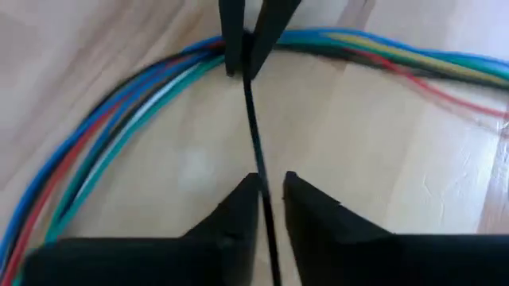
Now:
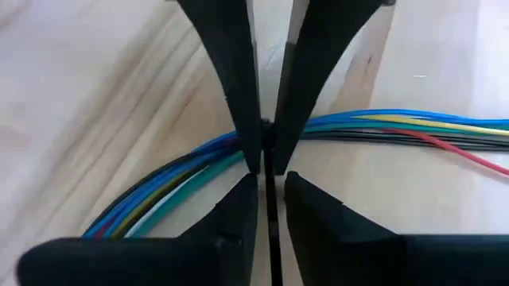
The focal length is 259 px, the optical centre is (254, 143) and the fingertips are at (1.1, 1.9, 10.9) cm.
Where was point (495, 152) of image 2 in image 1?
[439, 79]
